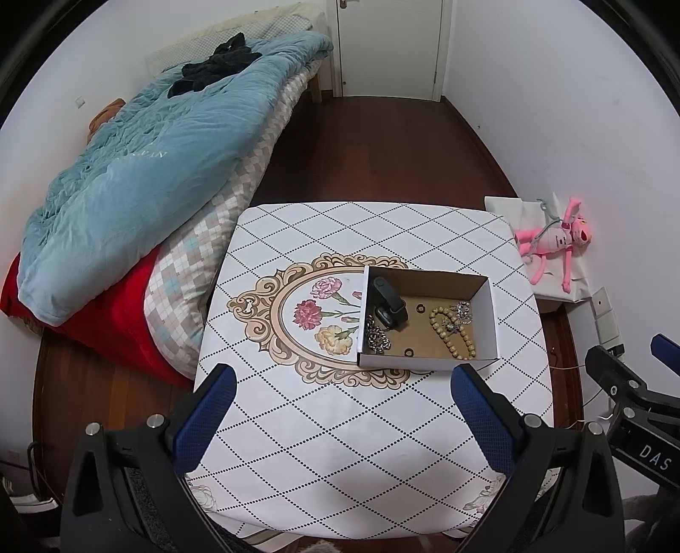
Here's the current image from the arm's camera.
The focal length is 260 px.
The table at x=340, y=447 lies at roughly 11.4in from the camera.
The blue duvet at x=140, y=170 appears at a camera distance of 13.8in.
Comparing the open white cardboard box at x=429, y=364 with the floral medallion at x=306, y=315, the object at greater depth is the floral medallion.
In this photo, of point x=170, y=402 and the black watch at x=389, y=302, the one closer to the camera is the black watch at x=389, y=302.
Comparing point x=500, y=181 and point x=273, y=245, the more distant object is point x=500, y=181.
Comparing point x=538, y=252 with point x=408, y=304, the nearer to the camera is point x=408, y=304.
Measured in 3D, the distance from the blue duvet at x=140, y=170 to the table at x=340, y=447 is 22.8in.
As far as I can tell, point x=342, y=196 is 45.1in from the camera.
